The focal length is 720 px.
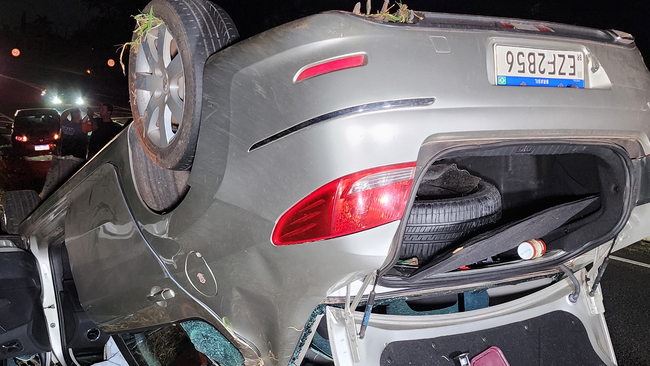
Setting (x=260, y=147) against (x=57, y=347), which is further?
(x=57, y=347)

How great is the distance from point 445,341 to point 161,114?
1394 millimetres

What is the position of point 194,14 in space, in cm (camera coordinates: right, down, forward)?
(-46, -59, 261)

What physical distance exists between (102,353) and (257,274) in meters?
1.84

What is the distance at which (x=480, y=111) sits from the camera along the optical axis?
7.14ft

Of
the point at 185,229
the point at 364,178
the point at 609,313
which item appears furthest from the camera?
the point at 609,313

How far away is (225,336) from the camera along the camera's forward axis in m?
2.56

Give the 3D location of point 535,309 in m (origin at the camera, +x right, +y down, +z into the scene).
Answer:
(0.90, 0.54, 3.01)

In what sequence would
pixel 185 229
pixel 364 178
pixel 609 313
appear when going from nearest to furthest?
1. pixel 364 178
2. pixel 185 229
3. pixel 609 313

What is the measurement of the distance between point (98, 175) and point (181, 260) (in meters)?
0.82

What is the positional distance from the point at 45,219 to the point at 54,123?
16553 mm

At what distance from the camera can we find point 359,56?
2077mm

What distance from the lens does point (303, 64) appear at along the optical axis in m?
2.13

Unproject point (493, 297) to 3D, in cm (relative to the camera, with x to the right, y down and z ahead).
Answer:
(80, 54, 334)

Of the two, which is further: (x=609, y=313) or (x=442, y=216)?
(x=609, y=313)

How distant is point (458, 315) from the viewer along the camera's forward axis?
2.84m

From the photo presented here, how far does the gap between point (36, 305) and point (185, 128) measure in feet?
5.24

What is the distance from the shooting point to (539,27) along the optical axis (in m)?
2.43

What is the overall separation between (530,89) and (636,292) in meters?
4.87

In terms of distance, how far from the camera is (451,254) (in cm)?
256

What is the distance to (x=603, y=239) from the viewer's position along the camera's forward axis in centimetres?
282

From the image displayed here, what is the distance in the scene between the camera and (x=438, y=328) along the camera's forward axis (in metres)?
2.76

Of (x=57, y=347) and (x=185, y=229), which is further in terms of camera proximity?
(x=57, y=347)
